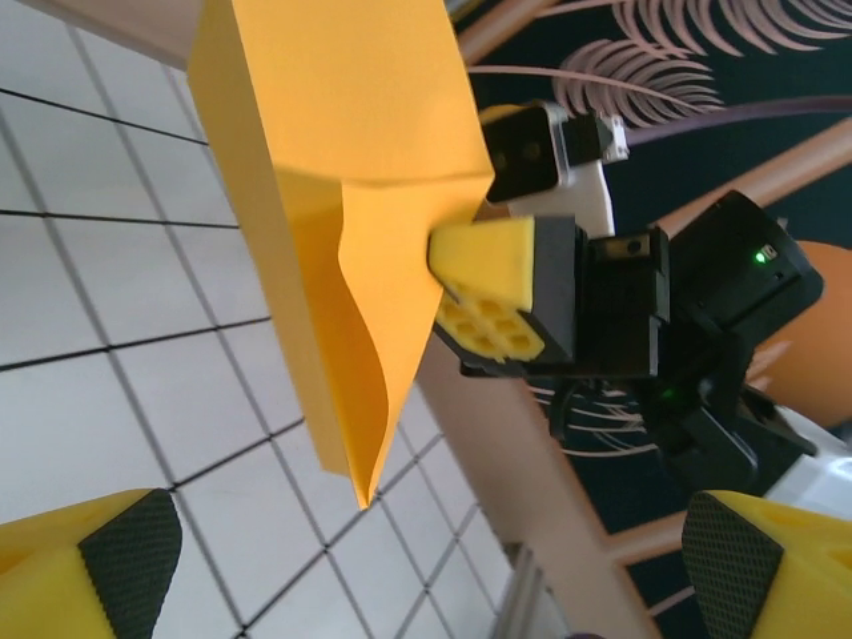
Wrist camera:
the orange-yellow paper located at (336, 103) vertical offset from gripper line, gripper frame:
up: 6.1 centimeters
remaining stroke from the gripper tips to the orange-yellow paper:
10.5 centimeters
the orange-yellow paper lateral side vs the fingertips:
left
